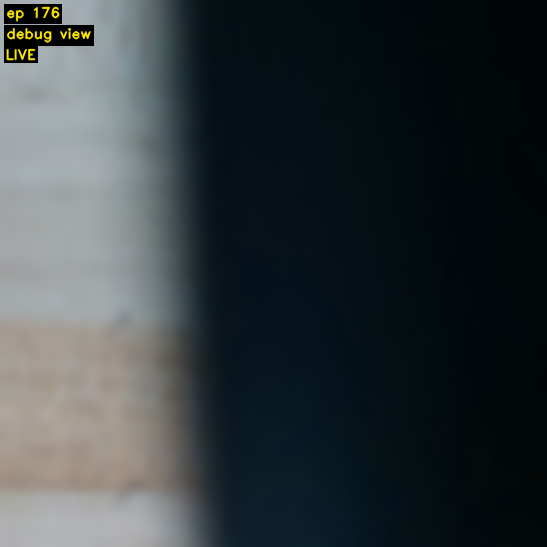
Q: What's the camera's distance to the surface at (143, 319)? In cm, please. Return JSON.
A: {"estimate_cm": 21.4}
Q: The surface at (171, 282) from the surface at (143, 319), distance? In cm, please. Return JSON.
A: {"estimate_cm": 0.9}
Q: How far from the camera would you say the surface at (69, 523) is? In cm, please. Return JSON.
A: {"estimate_cm": 24.1}
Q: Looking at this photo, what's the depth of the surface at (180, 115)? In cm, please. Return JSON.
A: {"estimate_cm": 19.3}
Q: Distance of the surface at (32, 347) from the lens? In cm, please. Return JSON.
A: {"estimate_cm": 21.9}
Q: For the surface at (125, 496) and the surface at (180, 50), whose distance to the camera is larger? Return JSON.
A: {"estimate": "surface at (125, 496)"}
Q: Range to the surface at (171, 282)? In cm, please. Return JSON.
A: {"estimate_cm": 20.9}
